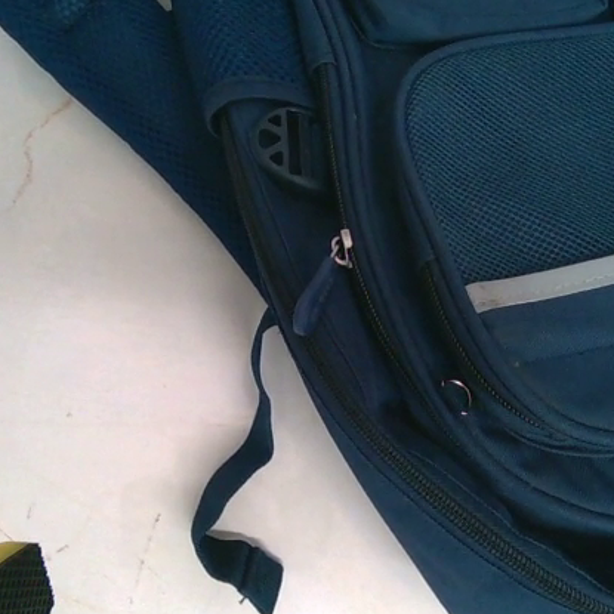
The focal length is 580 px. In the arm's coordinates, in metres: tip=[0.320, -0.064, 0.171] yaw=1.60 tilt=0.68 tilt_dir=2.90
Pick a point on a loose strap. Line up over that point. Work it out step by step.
Loose strap: at (222, 486)
Where the gripper would land: (257, 512)
Error right in the picture ~ -0.015 m
Error up in the picture ~ 0.010 m
Picture right, in the arm's axes = (cos(yaw), sin(yaw)) = (cos(1.60), sin(1.60)) = (-0.029, 1.000)
Picture up, in the arm's axes = (-sin(yaw), cos(yaw)) = (-1.000, -0.029)
Move = error right * picture right + error up * picture up = -0.015 * (-0.029, 1.000) + 0.010 * (-1.000, -0.029) = (-0.010, -0.015) m
Goal = tip + move = (0.320, -0.064) + (-0.010, -0.015) = (0.310, -0.079) m
Distance to move = sqrt((-0.010)**2 + (-0.015)**2) = 0.018 m
Lined up to begin with (within 0.02 m)? 0.018 < 0.02, so yes
